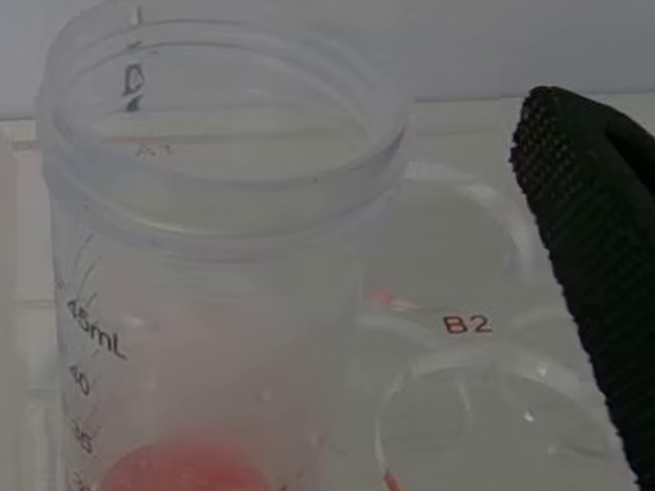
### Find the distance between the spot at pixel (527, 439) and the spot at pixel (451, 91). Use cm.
12.0 cm

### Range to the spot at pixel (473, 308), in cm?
22.5 cm

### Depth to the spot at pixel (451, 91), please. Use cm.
29.5 cm

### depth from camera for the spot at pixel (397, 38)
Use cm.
28.0 cm

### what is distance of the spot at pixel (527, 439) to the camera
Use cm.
20.3 cm

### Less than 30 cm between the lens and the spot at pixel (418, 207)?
yes

